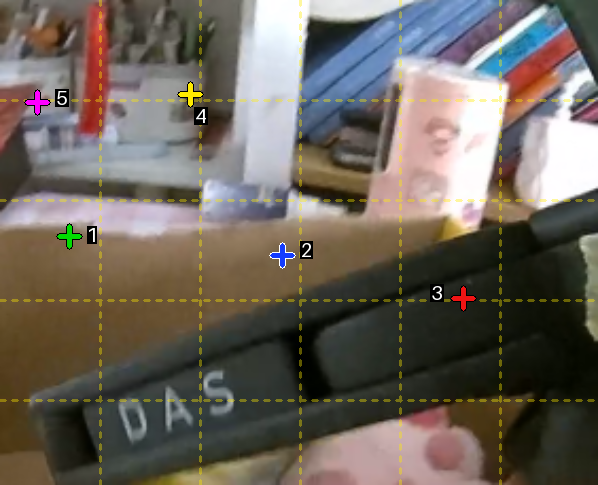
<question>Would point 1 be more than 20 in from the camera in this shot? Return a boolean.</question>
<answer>False</answer>
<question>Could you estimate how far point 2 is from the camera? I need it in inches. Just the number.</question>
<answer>11.5</answer>
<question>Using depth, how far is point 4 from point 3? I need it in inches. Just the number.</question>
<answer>25.7</answer>
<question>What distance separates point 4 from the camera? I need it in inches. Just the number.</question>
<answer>28.4</answer>
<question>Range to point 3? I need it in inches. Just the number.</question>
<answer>4.1</answer>
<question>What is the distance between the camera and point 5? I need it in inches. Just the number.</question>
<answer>26.4</answer>
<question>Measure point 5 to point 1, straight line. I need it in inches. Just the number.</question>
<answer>18.5</answer>
